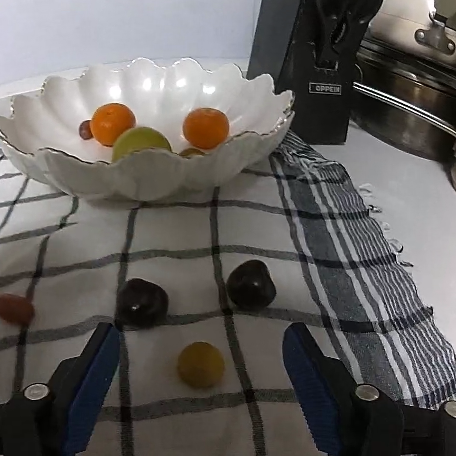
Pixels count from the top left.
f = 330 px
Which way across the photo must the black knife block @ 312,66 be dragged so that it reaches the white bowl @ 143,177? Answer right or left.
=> Left.
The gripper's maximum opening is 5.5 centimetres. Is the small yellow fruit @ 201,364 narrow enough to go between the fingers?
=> Yes.
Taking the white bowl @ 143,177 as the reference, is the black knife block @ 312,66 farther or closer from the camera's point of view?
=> Farther.
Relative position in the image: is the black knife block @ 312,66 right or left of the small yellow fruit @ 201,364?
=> Right.
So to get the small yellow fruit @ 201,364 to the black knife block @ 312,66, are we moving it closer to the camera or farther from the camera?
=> Farther.
